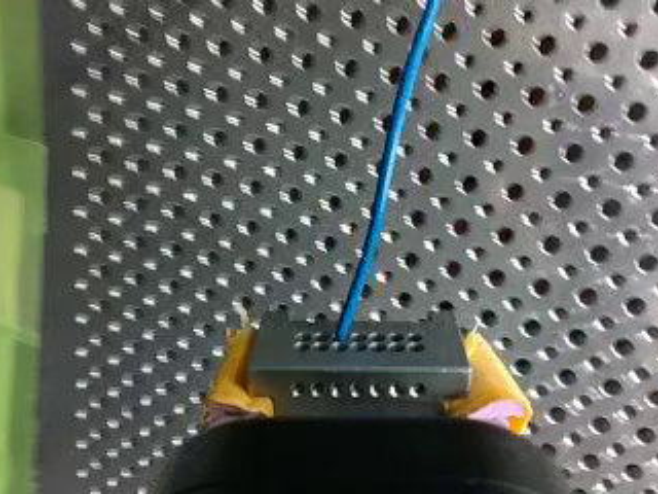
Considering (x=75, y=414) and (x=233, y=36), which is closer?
(x=233, y=36)

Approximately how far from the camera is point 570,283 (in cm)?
27.3

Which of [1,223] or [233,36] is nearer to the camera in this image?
[233,36]

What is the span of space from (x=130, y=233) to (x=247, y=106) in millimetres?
93

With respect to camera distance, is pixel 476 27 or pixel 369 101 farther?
pixel 369 101

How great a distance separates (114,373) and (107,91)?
15.2 centimetres

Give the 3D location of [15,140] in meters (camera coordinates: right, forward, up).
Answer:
(-0.160, 0.326, 0.054)

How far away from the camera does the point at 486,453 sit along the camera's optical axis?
0.076m

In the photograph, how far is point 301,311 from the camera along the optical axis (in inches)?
12.22

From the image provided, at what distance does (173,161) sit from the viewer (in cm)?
30.7

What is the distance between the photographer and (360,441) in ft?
0.257

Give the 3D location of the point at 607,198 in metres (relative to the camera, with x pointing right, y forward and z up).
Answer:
(0.118, 0.260, 0.021)

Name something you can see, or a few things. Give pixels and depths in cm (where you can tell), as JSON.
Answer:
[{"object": "blue cable", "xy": [385, 175]}, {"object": "grey connector", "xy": [358, 359], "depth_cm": 11.4}]

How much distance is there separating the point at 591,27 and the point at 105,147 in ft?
0.749

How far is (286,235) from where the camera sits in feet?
1.005

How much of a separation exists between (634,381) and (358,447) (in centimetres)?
24.4

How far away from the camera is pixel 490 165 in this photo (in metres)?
0.271

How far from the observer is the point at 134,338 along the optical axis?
0.339 meters
